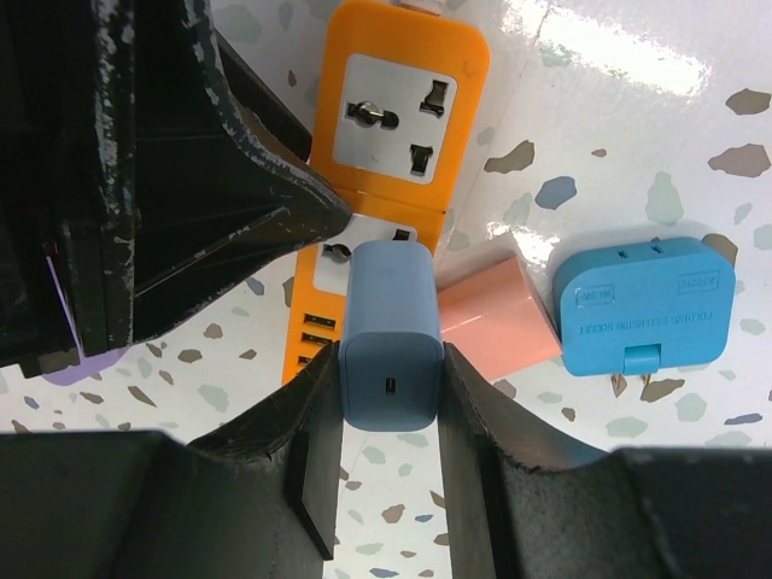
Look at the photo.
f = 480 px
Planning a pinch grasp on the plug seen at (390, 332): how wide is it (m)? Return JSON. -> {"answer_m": 0.025}
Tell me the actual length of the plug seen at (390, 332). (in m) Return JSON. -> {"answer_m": 0.058}
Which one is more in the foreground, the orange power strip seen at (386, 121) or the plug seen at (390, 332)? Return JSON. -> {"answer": "plug"}
